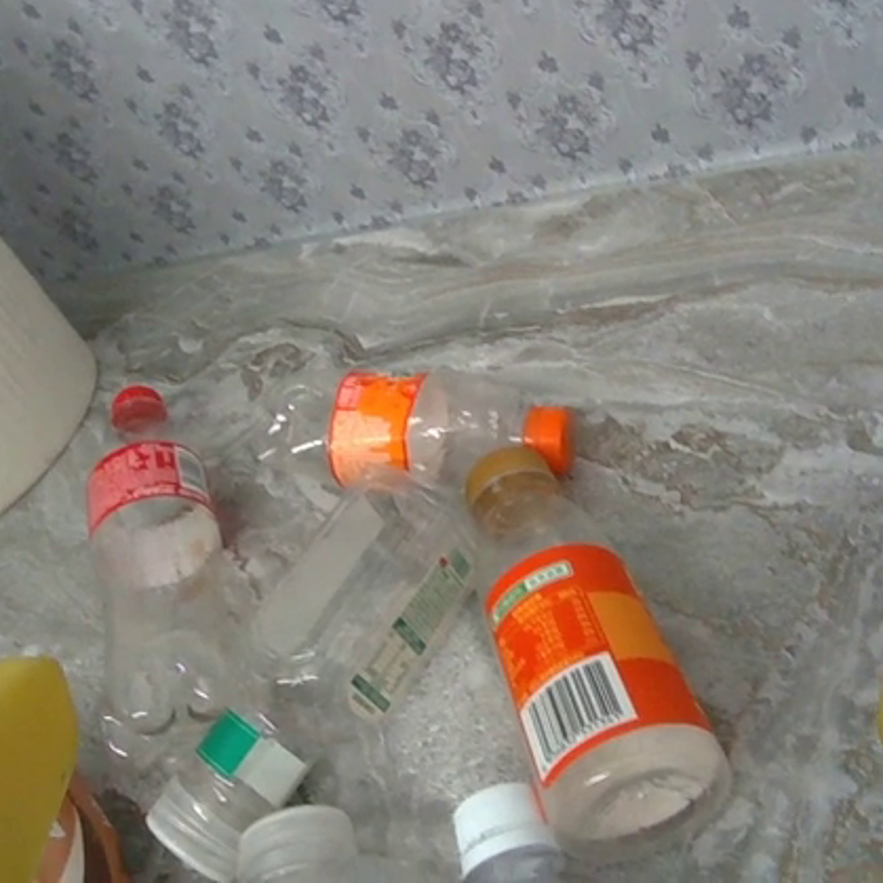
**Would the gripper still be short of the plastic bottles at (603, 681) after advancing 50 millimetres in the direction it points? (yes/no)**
Yes

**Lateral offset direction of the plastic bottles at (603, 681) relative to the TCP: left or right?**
Right

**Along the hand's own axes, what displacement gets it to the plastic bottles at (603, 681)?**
Right 41 millimetres, down 119 millimetres, forward 117 millimetres

